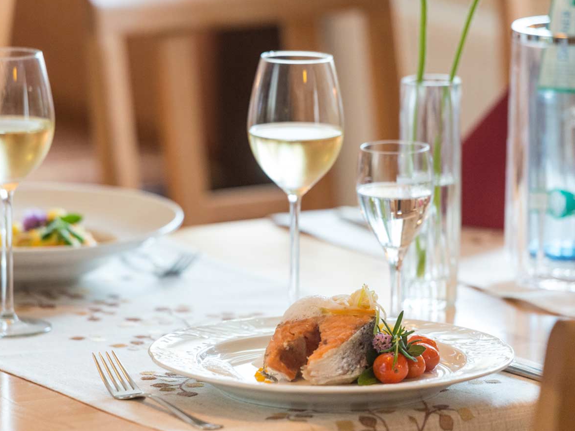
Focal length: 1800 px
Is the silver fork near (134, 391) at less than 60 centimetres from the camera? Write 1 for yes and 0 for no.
0

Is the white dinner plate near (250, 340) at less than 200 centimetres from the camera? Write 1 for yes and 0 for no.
1

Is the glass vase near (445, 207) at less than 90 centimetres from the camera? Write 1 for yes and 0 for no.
0

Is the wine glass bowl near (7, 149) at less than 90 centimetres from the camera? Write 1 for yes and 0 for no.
0

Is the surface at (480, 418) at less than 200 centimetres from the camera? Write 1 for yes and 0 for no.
1

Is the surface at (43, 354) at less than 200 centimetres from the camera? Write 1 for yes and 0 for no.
1

